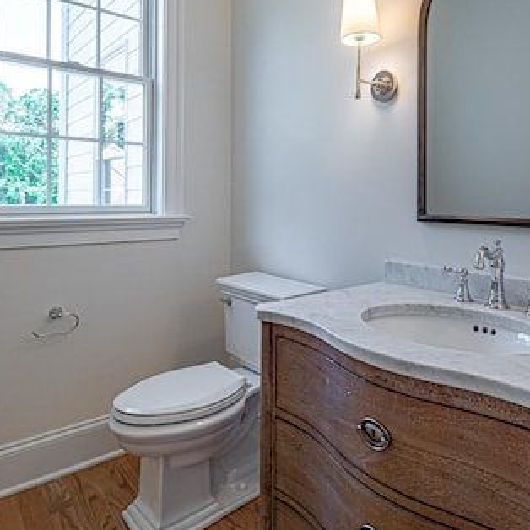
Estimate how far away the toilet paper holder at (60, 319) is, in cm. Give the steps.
Edge pixels: (32, 330), (80, 323)
Physical span ≈ 21.1 cm
Span in the image = sqrt((80 - 32)^2 + (330 - 323)^2) = 49 px
Focal length ≈ 480 px
Distance = focal length * physical span / span in the image = 480 * 21.1 / 49 = 206.7 cm
